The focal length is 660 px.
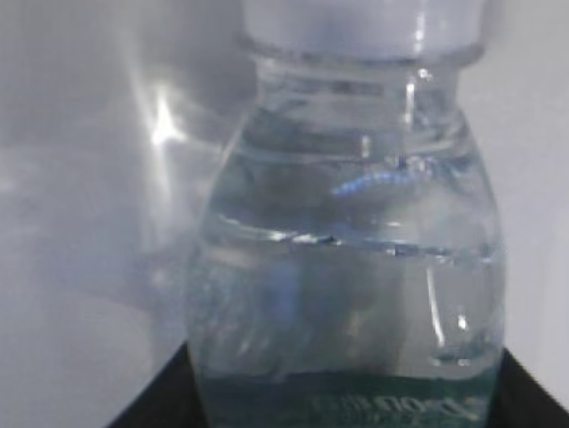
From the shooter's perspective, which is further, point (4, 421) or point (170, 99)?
point (4, 421)

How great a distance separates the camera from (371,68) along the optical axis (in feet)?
0.41

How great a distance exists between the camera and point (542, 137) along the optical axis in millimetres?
137

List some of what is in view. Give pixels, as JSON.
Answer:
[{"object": "bottle", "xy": [348, 251]}]

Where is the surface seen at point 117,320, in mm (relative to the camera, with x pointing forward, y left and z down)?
(139, 34, 22)

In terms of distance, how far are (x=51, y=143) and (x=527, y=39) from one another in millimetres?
90

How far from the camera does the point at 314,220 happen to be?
0.419 ft

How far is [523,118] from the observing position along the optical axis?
134mm

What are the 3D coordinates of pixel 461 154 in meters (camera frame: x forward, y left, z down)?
(0.135, -0.037, -0.012)

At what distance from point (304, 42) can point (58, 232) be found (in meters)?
0.06

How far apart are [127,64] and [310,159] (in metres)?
0.04

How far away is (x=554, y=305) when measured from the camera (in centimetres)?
16.0

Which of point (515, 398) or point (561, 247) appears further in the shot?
point (561, 247)

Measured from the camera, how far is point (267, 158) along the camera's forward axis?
0.13 meters

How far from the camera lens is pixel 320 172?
0.422 ft

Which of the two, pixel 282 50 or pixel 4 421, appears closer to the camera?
pixel 282 50

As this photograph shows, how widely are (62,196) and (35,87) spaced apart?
2.0 cm

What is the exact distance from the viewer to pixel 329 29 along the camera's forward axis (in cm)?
11.9
